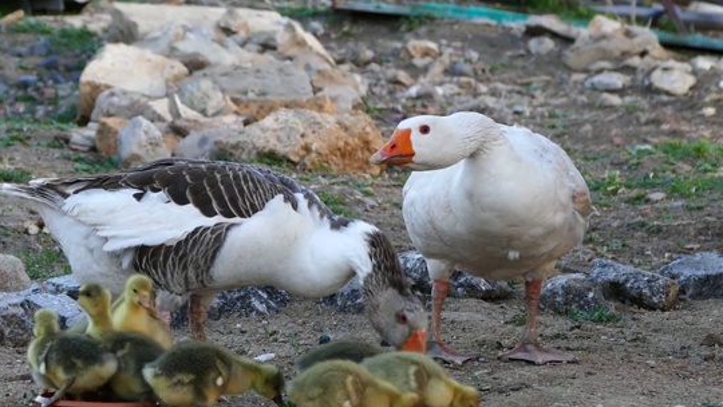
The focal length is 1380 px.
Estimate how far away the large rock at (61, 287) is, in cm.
834.4
